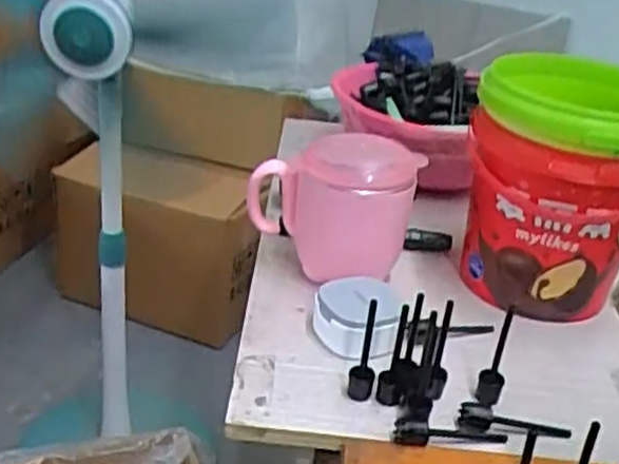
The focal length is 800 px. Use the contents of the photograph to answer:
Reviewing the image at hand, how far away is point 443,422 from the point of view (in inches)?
17.06

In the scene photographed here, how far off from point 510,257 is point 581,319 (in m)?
0.068

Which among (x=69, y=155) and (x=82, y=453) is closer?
(x=82, y=453)

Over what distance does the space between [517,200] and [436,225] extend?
112 millimetres

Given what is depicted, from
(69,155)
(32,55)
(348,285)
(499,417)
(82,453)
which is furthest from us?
(69,155)

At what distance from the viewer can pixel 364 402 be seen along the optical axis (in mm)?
450

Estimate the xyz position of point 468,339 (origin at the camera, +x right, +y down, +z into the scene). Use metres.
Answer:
(0.103, 0.069, 0.516)

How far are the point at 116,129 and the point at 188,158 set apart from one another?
0.549 metres

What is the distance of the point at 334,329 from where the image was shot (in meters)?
0.489

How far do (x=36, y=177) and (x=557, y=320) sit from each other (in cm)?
145.0

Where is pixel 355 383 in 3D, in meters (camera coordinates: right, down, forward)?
(0.026, 0.085, 0.448)

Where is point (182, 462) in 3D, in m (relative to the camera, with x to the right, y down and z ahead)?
(-0.121, 0.220, 0.764)

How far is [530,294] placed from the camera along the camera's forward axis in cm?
53.1

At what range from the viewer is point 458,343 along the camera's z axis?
508mm

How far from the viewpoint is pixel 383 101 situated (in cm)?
70.2

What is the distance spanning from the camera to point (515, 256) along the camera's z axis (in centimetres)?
53.6

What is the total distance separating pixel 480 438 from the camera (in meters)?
0.431

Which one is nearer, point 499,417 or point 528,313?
point 499,417

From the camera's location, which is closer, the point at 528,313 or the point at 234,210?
the point at 528,313

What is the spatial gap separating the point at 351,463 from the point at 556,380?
15.9cm

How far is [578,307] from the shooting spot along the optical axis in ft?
1.776

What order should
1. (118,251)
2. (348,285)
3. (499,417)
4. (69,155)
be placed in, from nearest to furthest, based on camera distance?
1. (499,417)
2. (348,285)
3. (118,251)
4. (69,155)

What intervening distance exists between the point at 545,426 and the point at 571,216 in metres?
0.133
